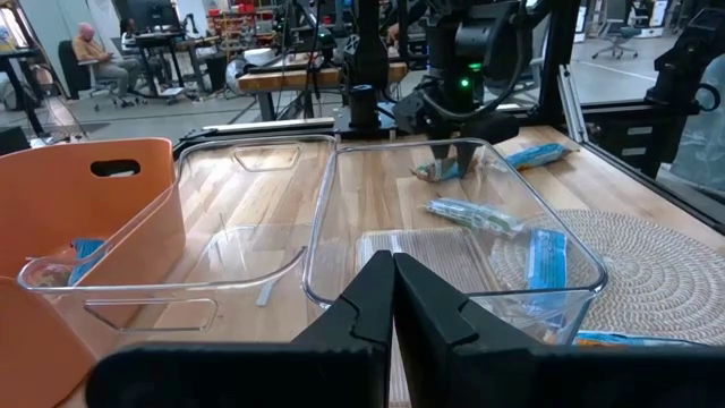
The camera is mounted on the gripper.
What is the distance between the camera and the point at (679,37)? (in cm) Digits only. 67.4
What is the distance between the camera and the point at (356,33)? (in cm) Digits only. 64.2
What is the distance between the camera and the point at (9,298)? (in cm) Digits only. 21.9
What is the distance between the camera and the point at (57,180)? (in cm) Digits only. 41.5
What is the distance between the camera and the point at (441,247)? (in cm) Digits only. 38.3
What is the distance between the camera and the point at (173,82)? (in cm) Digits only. 323.9
